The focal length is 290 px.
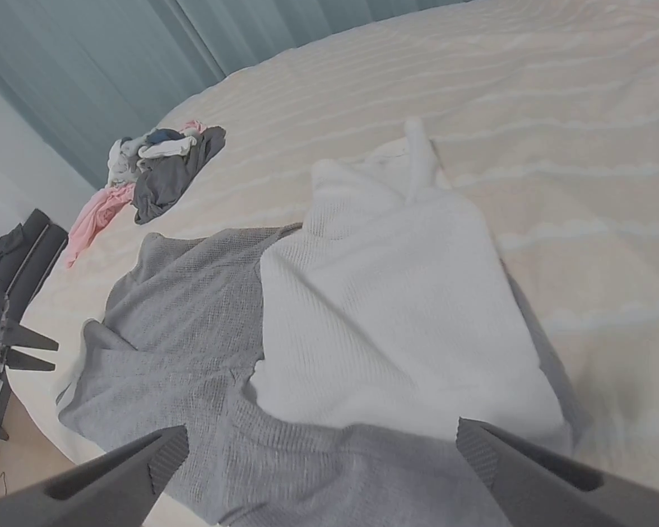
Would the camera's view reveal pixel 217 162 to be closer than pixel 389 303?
No

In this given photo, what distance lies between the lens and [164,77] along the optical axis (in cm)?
135.5

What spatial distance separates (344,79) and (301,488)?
71.4 centimetres

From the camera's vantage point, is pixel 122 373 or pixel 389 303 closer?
pixel 389 303

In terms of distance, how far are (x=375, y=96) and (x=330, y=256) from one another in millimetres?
377

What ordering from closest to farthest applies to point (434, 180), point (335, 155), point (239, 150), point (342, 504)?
point (342, 504)
point (434, 180)
point (335, 155)
point (239, 150)

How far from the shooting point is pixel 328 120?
479 mm

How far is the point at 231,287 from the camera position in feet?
0.952

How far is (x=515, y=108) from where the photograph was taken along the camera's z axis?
0.302 metres

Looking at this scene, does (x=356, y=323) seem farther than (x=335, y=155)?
No

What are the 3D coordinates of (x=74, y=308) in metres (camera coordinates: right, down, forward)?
(-0.537, 0.086, 0.481)

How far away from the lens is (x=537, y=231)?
0.215 metres

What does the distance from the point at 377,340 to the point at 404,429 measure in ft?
0.195

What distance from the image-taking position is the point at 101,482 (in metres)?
0.043

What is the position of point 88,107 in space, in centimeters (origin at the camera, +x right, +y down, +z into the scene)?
(-158.9, -107.1, 144.8)

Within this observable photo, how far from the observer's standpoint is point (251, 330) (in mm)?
264

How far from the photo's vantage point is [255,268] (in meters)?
0.292

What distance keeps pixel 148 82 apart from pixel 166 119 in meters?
0.438

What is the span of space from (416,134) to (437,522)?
321 mm

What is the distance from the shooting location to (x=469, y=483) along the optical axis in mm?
120

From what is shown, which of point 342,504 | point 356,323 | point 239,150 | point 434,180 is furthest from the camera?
point 239,150

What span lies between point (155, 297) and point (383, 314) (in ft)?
1.024

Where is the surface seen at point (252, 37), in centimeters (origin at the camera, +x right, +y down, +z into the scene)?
(-36.7, -112.3, 120.6)
